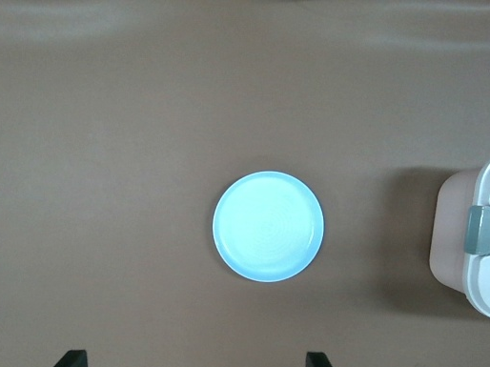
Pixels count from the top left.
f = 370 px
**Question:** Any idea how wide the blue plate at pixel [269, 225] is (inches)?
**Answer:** Side to side, the width of the blue plate at pixel [269, 225] is about 7.5 inches.

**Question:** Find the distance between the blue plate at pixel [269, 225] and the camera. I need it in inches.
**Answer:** The range from the camera to the blue plate at pixel [269, 225] is 25.0 inches.

